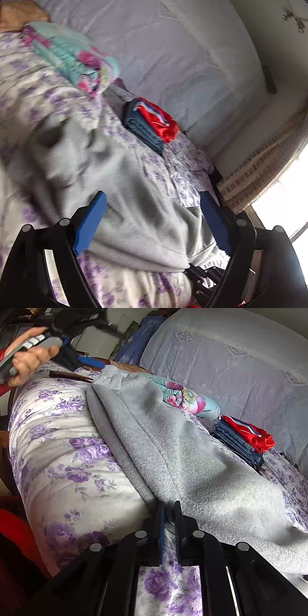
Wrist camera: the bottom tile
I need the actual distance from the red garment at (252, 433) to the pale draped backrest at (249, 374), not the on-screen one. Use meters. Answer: I'd say 0.549 m.
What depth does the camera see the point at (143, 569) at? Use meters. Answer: It's roughly 0.072 m from the lens.
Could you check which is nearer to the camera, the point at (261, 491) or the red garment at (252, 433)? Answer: That's the point at (261, 491).
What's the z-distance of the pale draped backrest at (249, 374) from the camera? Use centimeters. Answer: 68.1 cm from the camera.
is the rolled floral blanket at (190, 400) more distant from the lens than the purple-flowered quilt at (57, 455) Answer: yes
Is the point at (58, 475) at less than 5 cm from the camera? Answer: no
